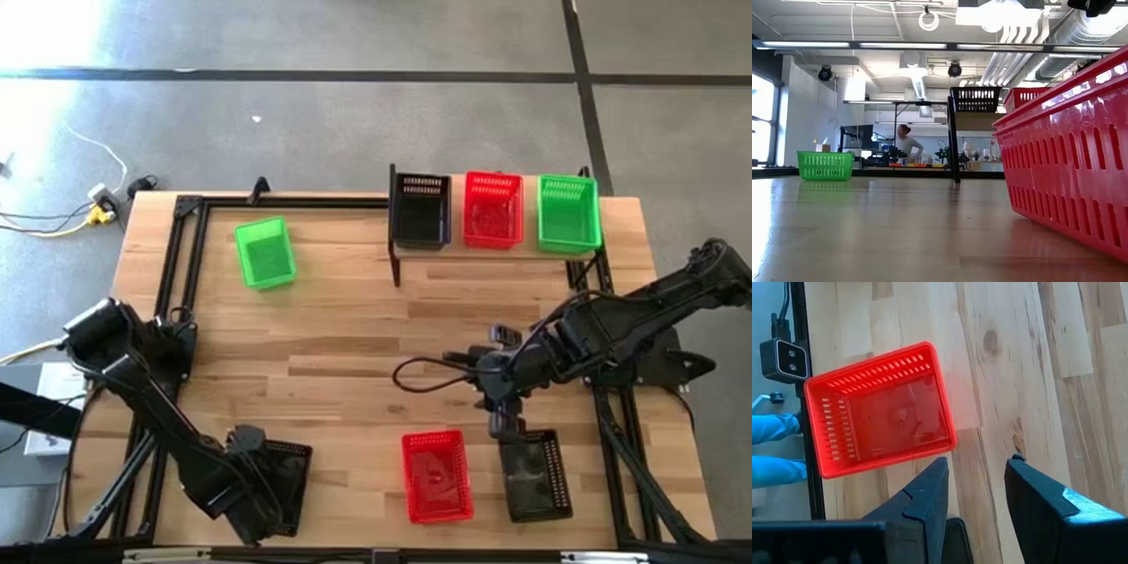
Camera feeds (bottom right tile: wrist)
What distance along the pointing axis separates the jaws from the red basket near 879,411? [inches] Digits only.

8.5

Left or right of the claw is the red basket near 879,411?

left

